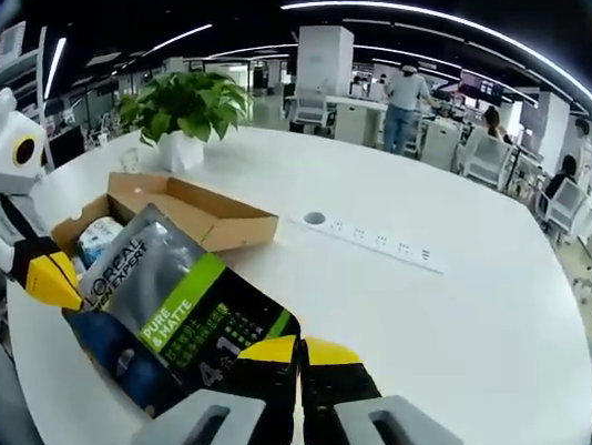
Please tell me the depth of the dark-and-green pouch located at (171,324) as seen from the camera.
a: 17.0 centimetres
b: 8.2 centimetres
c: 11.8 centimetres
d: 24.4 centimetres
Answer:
c
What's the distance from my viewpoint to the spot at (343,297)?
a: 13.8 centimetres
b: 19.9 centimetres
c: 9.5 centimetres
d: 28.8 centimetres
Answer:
d
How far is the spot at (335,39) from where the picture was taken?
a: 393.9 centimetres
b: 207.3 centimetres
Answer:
a
